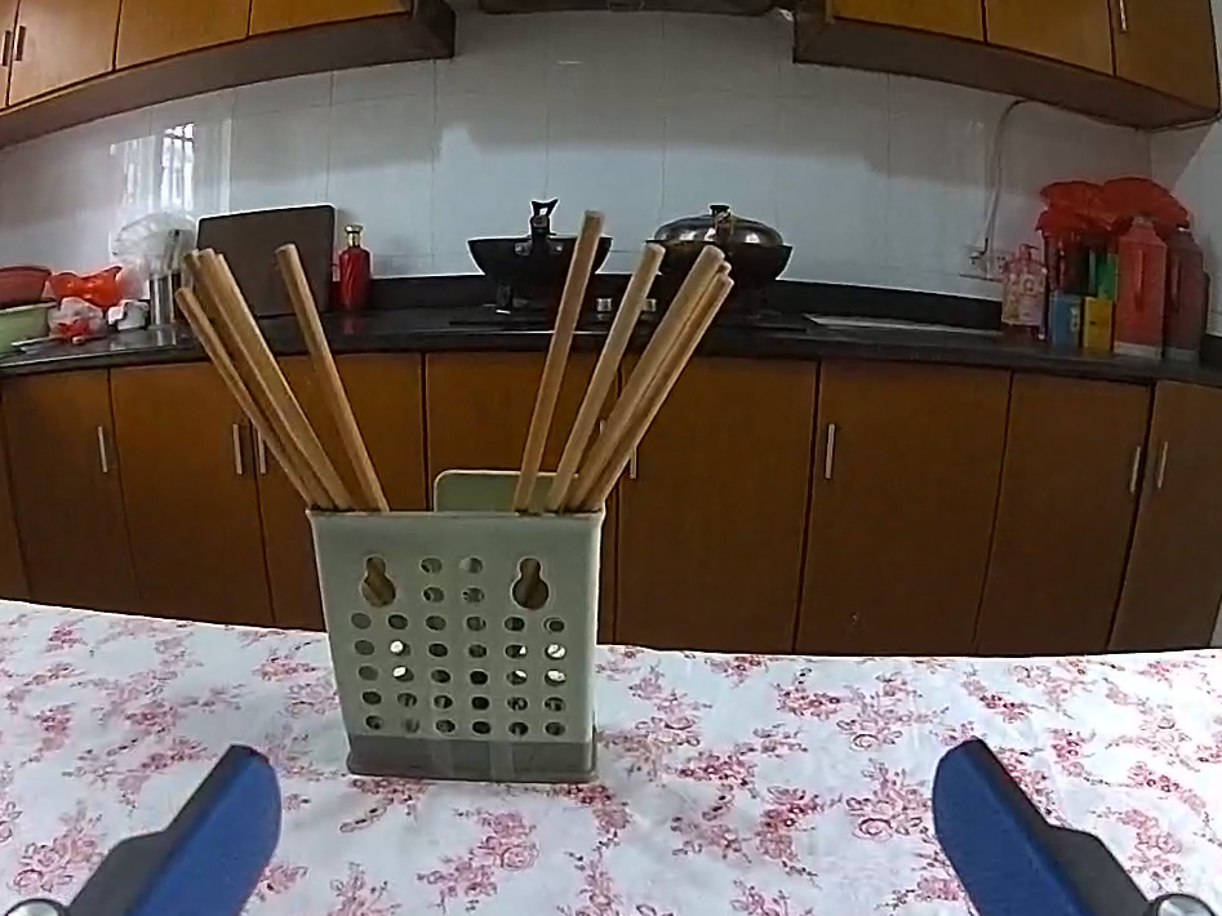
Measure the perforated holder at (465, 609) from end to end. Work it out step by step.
Real span ≈ 15.5 cm
Edge pixels: (456, 472), (456, 778)
Span in pixels = 778 - 472 = 306 px
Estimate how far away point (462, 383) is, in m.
1.48
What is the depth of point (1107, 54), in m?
1.37
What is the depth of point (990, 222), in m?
1.86
